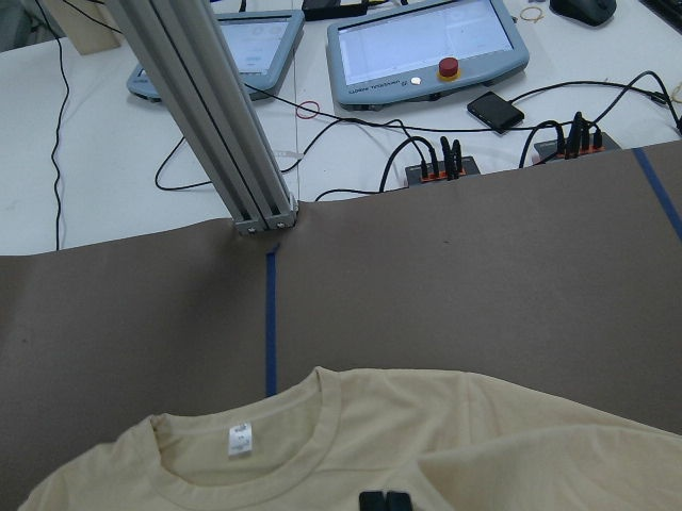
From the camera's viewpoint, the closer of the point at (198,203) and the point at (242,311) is the point at (242,311).
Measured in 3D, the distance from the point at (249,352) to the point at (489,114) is 0.488 m.
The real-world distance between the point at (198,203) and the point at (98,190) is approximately 0.190 m.
